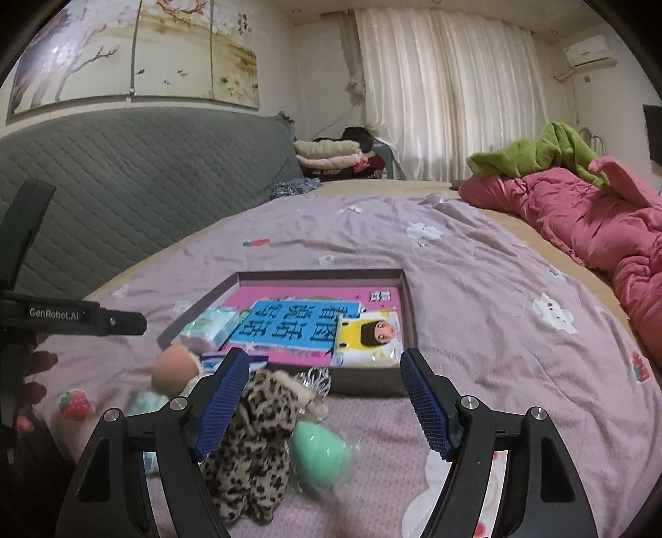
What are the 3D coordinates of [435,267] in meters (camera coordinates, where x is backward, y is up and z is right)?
(-0.429, 0.028, 0.195)

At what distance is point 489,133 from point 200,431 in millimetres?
3160

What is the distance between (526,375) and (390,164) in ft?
8.84

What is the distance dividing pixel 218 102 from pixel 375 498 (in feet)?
5.99

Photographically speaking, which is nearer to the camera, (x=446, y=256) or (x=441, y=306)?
(x=441, y=306)

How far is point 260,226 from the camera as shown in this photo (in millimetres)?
779

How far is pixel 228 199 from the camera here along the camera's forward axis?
1.09 m

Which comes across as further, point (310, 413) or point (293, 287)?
point (293, 287)

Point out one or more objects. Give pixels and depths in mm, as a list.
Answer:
- leopard-print toy [253, 447]: 122 mm
- mint-green ball [321, 453]: 145 mm

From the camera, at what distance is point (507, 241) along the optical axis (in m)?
0.50

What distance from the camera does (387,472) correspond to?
15.2 cm

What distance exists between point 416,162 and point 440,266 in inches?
100.67

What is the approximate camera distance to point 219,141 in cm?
101.3

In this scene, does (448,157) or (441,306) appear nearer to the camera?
(441,306)

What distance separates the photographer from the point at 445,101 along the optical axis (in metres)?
1.99

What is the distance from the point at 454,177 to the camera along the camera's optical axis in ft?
7.78

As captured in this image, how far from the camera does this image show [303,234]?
663 millimetres

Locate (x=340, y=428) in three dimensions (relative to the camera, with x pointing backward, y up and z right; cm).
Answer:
(-19.3, -12.4, 1.2)
